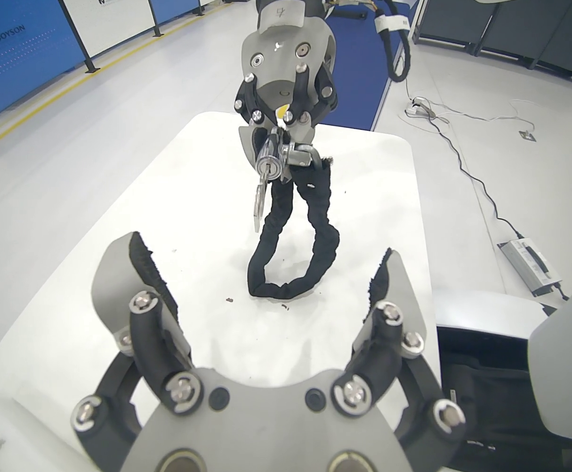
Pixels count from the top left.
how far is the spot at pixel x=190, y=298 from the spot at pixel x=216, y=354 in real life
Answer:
My estimate is 3.6 in.
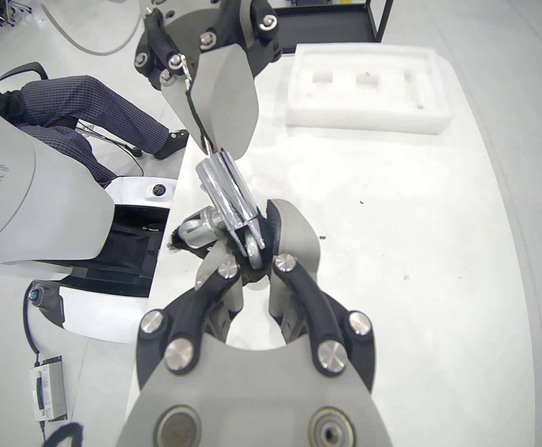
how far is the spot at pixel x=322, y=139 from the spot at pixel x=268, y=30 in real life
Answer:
My estimate is 13.0 in.
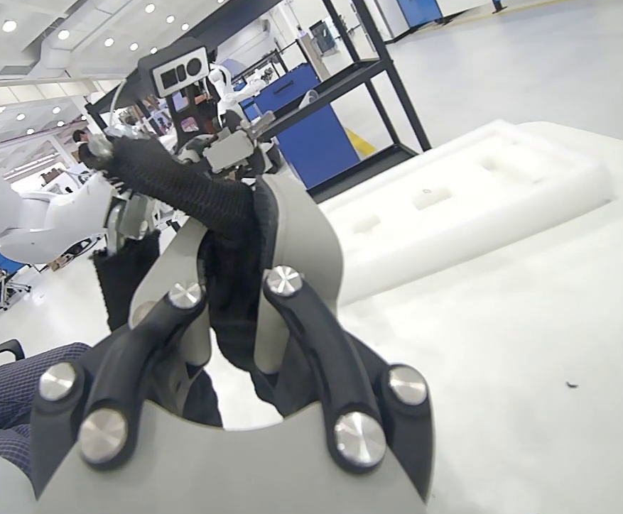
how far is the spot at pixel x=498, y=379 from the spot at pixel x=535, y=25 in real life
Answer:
My estimate is 153.6 in.
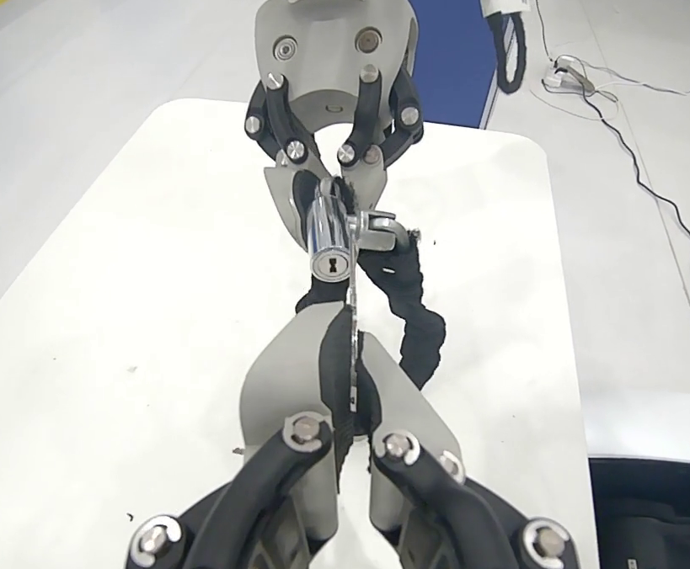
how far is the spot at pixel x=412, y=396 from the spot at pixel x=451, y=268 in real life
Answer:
My estimate is 14.5 in.
